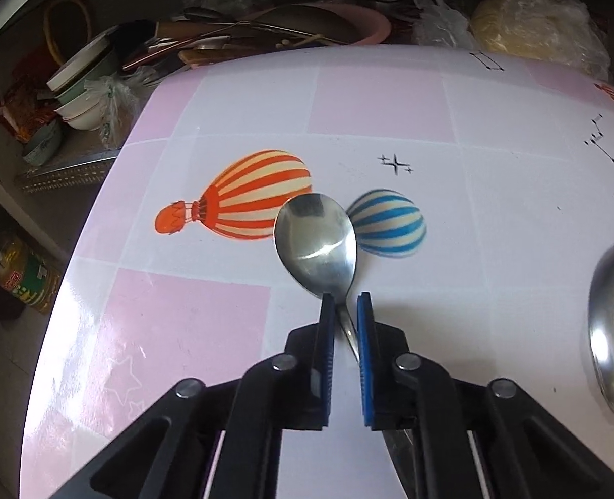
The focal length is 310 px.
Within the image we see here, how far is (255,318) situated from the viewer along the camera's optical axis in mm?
135

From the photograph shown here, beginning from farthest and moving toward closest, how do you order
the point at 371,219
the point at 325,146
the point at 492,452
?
the point at 325,146
the point at 371,219
the point at 492,452

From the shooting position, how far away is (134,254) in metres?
0.162

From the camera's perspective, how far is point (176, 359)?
0.129m

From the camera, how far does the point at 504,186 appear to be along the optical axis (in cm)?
15.1

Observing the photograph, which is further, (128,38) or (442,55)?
(128,38)

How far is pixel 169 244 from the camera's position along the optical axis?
0.529 ft

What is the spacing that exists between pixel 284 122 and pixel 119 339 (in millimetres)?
166

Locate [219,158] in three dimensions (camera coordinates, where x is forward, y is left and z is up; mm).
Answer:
(186, 57, 56)

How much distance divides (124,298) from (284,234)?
9.7cm

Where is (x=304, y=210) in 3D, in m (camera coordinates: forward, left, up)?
(0.148, 0.001, 0.018)

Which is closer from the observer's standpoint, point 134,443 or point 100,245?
point 134,443

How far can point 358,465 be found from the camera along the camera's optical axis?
0.098 metres

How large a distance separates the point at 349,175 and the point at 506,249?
9.4 cm

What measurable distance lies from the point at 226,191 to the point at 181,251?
43mm

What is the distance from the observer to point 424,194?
0.155 metres

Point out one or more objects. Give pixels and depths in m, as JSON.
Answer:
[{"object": "pink basin", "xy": [364, 25], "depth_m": 0.345}, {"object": "pink-and-white checked cloth", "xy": [370, 108], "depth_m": 0.192}]

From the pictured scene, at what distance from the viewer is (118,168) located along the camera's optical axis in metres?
0.201
